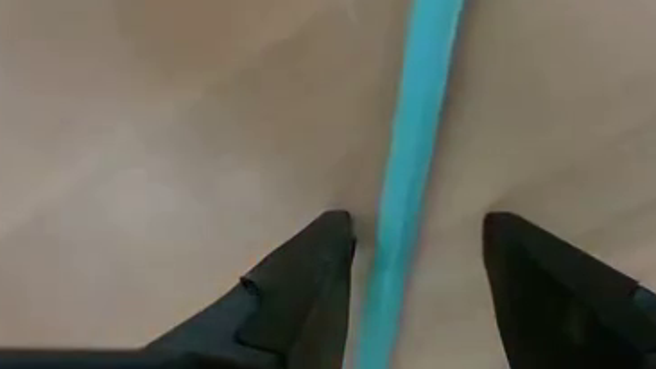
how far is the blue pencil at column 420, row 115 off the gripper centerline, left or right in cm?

Left by 0.3 cm

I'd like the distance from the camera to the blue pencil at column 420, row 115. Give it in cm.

9.8 cm

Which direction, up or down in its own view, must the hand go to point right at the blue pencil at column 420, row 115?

Up

